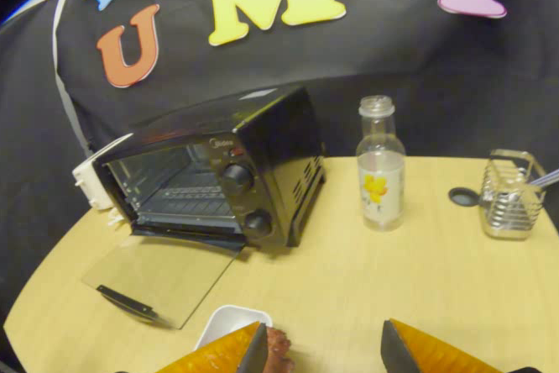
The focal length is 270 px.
Prompt: Does the bottle measure under 0.031 metres across? Return a boolean.
Response: false

Prompt: Should the bottle go down or up in the frame in order to reach the small white tray near column 232, row 317?
Response: down

Prompt: Getting the small white tray near column 232, row 317 to the bottle means moving it which way on screen, right or left?
Response: right

